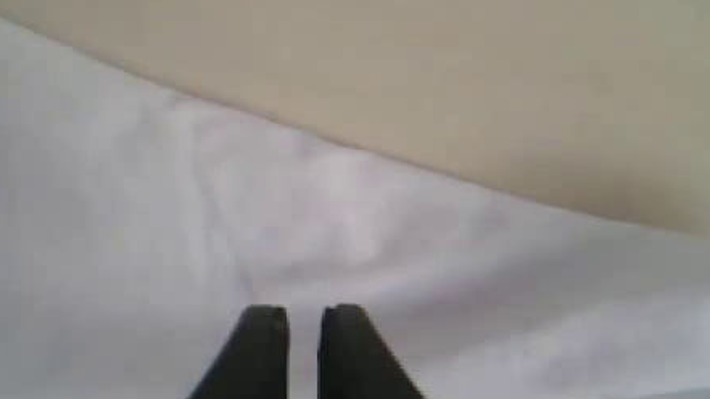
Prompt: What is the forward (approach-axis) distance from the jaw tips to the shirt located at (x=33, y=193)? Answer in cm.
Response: 13 centimetres more.

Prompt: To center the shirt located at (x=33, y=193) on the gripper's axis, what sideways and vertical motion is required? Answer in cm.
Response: Move the gripper 8 centimetres to the left and 3 centimetres down.

